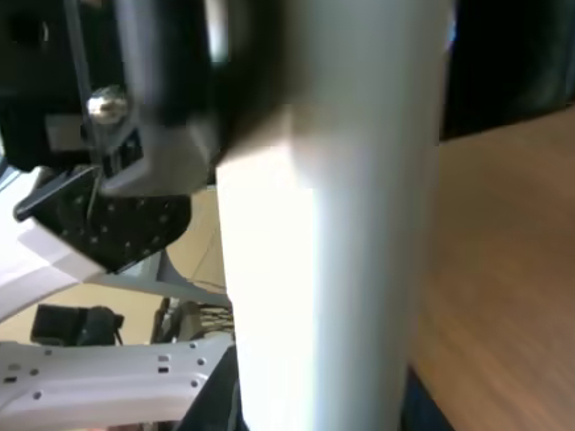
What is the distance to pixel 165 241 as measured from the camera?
0.741 feet

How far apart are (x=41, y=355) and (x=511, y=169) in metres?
0.417

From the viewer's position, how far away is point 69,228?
8.56 inches

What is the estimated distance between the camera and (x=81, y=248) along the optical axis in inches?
8.84

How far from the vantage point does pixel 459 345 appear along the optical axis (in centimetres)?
38.1

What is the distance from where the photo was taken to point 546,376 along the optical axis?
0.307 meters

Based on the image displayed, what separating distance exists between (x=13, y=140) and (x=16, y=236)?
136mm

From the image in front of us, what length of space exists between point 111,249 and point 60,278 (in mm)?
38

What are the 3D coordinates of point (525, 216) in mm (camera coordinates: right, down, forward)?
(202, 1, 354)

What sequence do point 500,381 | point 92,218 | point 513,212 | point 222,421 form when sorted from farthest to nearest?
point 513,212
point 500,381
point 92,218
point 222,421

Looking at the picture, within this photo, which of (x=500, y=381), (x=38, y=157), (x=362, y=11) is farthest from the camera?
(x=500, y=381)

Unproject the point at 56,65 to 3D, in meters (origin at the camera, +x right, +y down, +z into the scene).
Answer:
(-0.057, -0.037, 0.110)

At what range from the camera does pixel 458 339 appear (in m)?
0.384

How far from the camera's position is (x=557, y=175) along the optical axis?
1.109 feet

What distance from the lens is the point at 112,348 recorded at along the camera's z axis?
0.355 meters

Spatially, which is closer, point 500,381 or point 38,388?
point 38,388

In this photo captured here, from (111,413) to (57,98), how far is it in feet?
0.929

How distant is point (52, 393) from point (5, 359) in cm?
4.8

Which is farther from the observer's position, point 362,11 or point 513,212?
point 513,212

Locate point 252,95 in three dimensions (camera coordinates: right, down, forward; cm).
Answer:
(-0.4, -1.3, 4.7)

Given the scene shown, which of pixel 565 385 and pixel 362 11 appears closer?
pixel 362 11

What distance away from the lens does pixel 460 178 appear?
0.428m

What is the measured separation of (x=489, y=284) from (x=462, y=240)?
2.13 inches
